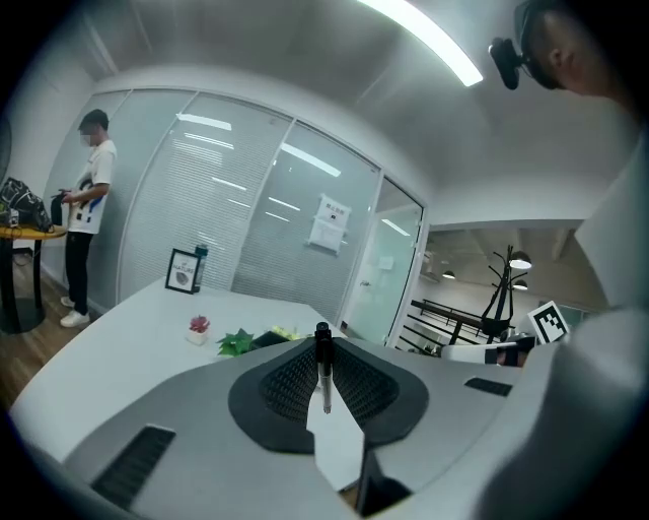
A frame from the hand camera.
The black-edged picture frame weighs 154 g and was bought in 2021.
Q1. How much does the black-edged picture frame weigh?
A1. 154 g

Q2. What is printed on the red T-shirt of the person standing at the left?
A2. The T-shirt is white, not red.

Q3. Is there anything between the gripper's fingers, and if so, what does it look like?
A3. A slim, dark, pen-like object with a greyish lower end is between the fingers.

Q4. Tell me how far into the scene the surface at (x=234, y=188) sits, measured from the camera.
A4. 1.07 metres.

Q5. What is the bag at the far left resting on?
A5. The bag is on a table with a yellow-orange top.

